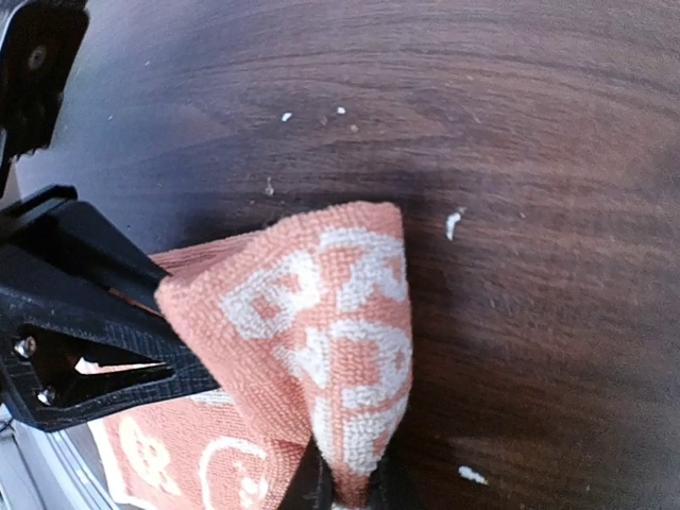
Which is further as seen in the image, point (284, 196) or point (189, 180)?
point (189, 180)

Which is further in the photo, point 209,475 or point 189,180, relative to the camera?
point 189,180

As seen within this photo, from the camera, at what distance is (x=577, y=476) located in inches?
2.65

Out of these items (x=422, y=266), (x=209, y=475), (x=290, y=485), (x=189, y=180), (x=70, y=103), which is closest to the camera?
(x=290, y=485)

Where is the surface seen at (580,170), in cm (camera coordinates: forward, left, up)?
(7.2, -5.6, 2.0)

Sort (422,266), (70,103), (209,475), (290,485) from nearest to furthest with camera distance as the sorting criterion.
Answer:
(290,485) → (422,266) → (209,475) → (70,103)

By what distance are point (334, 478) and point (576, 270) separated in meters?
0.072

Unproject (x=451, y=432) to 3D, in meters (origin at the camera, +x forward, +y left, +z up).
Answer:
(0.086, -0.028, -0.048)

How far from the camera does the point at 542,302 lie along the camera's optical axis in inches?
3.01

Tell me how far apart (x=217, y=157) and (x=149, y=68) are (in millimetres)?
102

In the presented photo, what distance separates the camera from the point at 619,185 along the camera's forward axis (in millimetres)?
67

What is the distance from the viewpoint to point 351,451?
65mm

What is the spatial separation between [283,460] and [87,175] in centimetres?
23.3

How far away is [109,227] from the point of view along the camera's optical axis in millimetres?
110

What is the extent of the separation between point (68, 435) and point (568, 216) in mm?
414

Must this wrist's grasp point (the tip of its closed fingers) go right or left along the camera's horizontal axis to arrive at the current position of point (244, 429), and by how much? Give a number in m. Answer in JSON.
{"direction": "left", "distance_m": 0.033}

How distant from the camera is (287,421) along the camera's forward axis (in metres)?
0.081

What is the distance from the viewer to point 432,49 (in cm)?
9.0

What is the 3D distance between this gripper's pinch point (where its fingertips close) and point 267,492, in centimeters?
3.3

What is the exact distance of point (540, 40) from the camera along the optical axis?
2.95 inches

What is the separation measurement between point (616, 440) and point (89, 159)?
1.017ft

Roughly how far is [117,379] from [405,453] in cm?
9.2

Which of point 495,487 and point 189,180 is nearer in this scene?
point 495,487

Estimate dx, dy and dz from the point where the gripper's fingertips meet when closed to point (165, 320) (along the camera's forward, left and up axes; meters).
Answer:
(0.000, 0.053, 0.035)

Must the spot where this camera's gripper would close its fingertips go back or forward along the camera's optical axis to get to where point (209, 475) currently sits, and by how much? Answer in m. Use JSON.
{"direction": "forward", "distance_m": 0.020}

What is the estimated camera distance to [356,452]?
65 mm

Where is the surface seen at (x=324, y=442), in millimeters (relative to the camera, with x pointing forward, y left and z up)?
(67, 4, -39)
